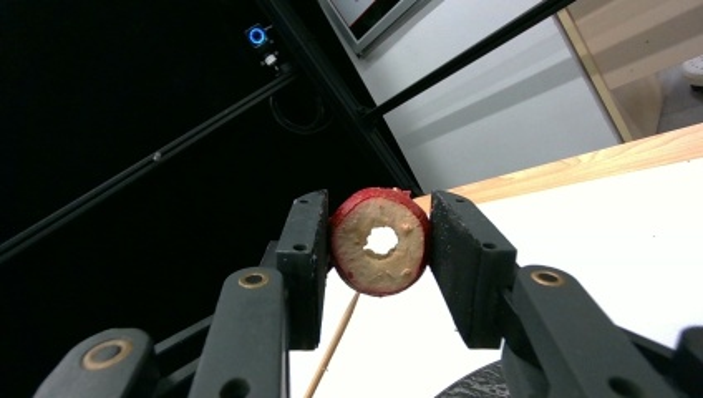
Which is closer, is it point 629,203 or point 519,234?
point 629,203

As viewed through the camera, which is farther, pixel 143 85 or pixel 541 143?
pixel 541 143

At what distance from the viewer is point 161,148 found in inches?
45.95

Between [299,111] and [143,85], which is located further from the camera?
[299,111]

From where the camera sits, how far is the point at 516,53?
138.0 centimetres

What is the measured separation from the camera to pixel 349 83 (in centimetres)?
159.3

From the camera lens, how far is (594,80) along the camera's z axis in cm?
129.3

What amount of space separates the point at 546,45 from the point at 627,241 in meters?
1.325

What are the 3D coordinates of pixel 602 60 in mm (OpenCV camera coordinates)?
(886, -486, 1257)

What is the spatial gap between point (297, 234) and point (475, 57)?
120.1cm

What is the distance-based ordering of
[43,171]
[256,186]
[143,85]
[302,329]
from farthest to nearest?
1. [256,186]
2. [143,85]
3. [43,171]
4. [302,329]

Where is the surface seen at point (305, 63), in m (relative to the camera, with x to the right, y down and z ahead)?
(-0.184, -0.554, 1.479)

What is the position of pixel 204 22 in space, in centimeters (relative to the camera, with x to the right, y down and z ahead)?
(-54.5, -65.8, 133.8)

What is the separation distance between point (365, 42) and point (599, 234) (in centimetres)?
160.2

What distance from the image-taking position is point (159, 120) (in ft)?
3.981

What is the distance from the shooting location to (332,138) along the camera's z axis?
1632 mm

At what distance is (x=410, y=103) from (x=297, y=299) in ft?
5.857

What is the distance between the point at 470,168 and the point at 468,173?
0.027 m

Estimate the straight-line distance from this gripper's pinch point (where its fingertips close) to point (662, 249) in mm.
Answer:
217

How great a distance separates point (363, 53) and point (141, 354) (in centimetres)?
183.8

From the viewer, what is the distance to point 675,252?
21.6cm

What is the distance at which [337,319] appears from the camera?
41.1cm

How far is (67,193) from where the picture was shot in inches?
41.24

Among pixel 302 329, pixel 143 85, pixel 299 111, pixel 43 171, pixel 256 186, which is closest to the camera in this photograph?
pixel 302 329

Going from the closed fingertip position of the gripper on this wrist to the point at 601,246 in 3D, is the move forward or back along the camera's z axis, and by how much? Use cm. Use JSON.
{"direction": "forward", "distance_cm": 14.4}

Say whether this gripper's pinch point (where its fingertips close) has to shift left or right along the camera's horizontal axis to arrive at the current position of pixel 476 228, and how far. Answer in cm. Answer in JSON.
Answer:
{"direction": "right", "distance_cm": 1.8}

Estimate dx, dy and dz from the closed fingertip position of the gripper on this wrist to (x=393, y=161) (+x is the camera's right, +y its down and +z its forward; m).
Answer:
(0.191, -0.177, 1.563)
